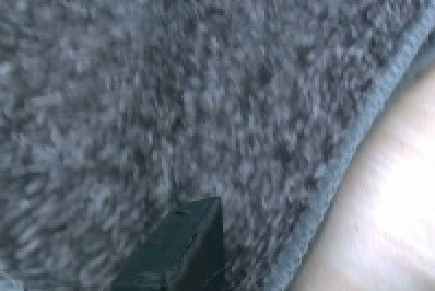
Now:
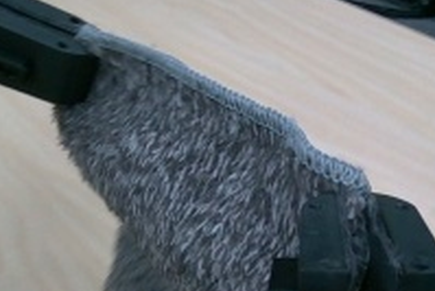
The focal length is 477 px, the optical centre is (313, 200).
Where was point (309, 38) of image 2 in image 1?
out of view
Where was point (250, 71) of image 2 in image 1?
out of view
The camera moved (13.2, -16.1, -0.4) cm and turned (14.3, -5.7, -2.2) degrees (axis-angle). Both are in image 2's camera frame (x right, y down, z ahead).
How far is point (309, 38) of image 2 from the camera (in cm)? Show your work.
Same point in image 1: out of view, so can't triangulate
Estimated depth ≈ 41.5 cm
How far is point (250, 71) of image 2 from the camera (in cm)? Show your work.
Same point in image 1: out of view, so can't triangulate
Estimated depth ≈ 38.1 cm
